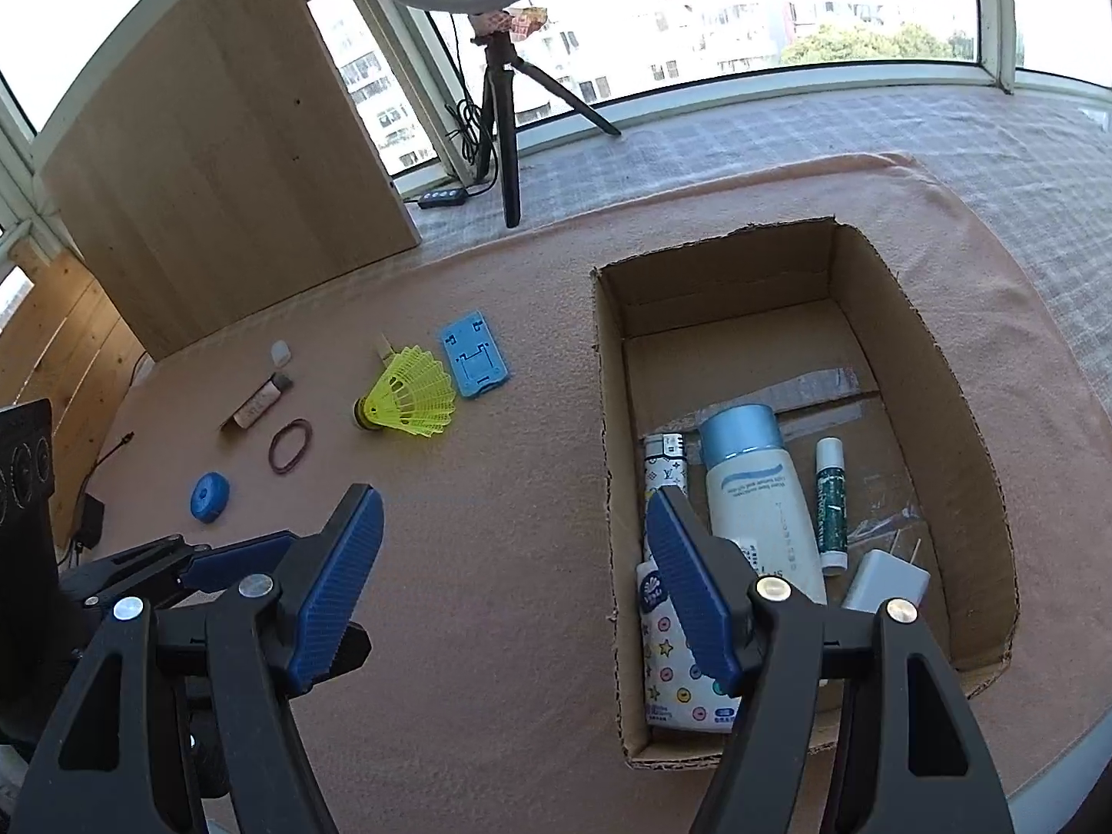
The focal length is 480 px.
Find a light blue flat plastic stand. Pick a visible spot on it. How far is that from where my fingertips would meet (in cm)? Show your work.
Where the fingertips would meet: at (516, 498), depth: about 12.9 cm
Light blue flat plastic stand: at (474, 354), depth: about 34.9 cm
Forward = object depth - fingertip depth = 34.9 - 12.9 = 22.0 cm
Right of the fingertips: about -2.9 cm
Down from the fingertips: about -4.6 cm
Distance = sqrt(forward^2 + right^2 + down^2) = sqrt(22.0^2 + (-2.9)^2 + (-4.6)^2) = 22.7 cm
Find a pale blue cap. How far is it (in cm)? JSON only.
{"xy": [741, 432], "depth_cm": 20.9}
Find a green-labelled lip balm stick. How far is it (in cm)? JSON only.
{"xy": [831, 504], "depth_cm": 17.7}
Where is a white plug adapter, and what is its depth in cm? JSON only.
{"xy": [884, 581], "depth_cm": 13.8}
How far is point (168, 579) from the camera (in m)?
0.145
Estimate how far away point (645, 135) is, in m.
0.480
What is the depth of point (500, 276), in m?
0.405
